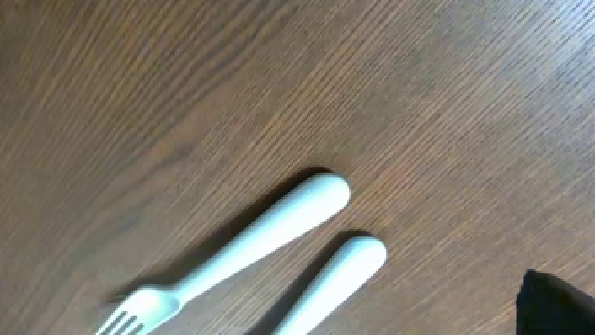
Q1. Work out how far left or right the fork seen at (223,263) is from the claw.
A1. 0.2 cm to the left

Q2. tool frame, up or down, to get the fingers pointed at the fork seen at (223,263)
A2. down

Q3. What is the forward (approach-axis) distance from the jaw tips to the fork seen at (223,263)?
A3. around 13.6 cm

